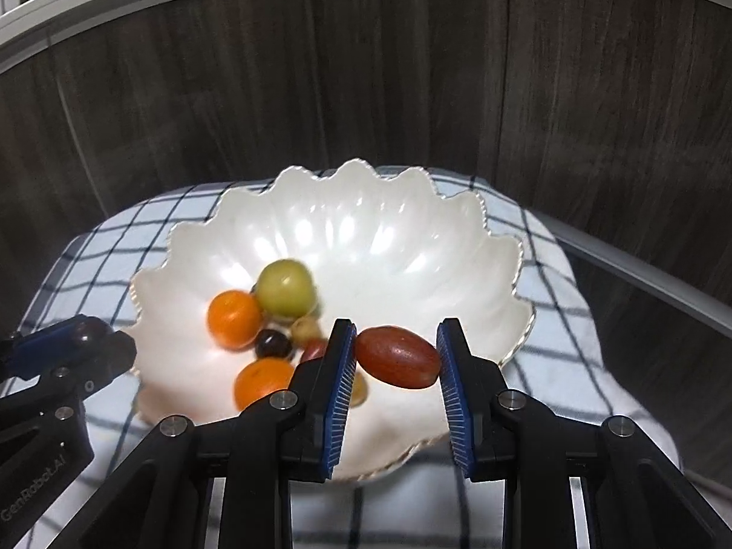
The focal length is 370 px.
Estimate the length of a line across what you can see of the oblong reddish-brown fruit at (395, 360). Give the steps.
True size ≈ 1.8 cm
Endpoints: (386, 383), (408, 330)
Size in pixels = √((408 − 386)² + (383 − 330)²) = 57 px
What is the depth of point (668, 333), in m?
0.38
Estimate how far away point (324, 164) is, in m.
0.77
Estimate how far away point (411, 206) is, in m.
0.33
